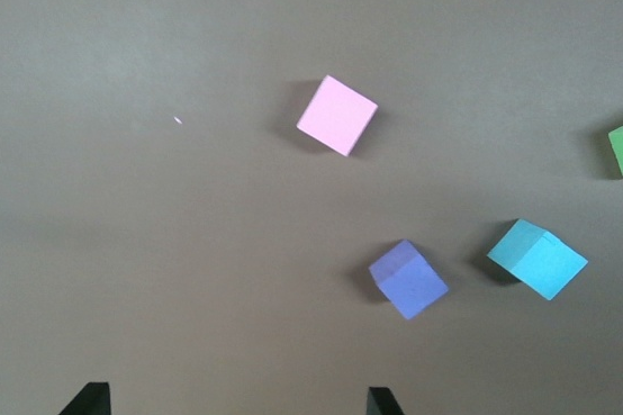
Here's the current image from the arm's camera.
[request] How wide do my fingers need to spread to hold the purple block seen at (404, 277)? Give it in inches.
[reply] I'd put it at 3.0 inches.
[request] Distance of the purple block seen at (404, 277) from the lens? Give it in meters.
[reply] Approximately 0.490 meters.
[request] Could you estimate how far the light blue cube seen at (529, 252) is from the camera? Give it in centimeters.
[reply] The depth is 47.7 centimeters.
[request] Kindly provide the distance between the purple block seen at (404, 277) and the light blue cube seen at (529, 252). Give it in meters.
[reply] I'd say 0.138 meters.
